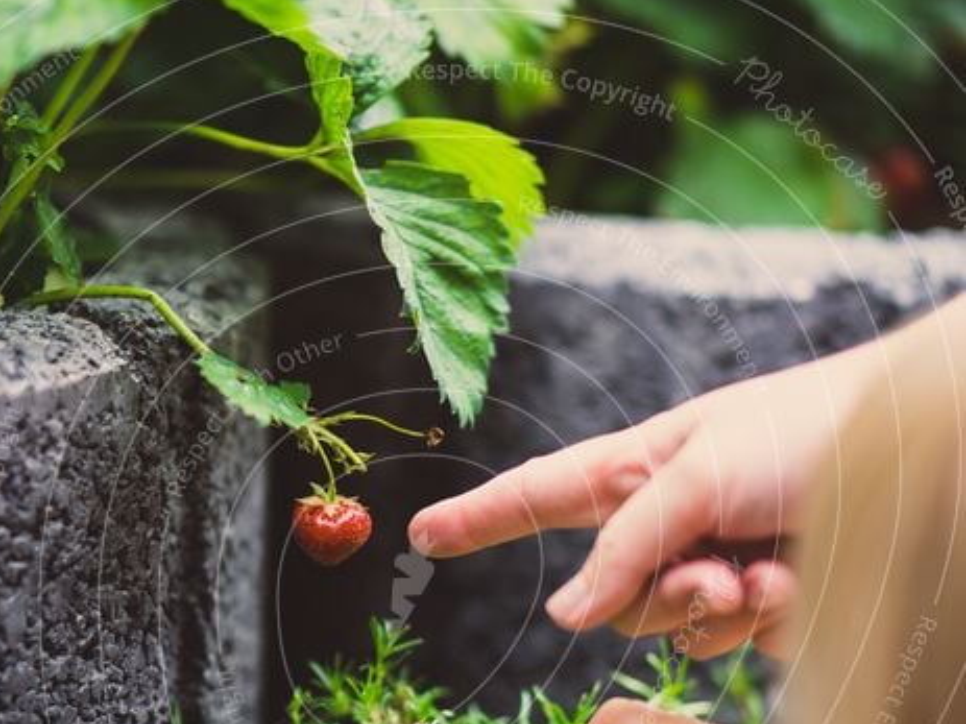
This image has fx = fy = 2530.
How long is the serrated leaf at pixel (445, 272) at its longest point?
7.3 centimeters

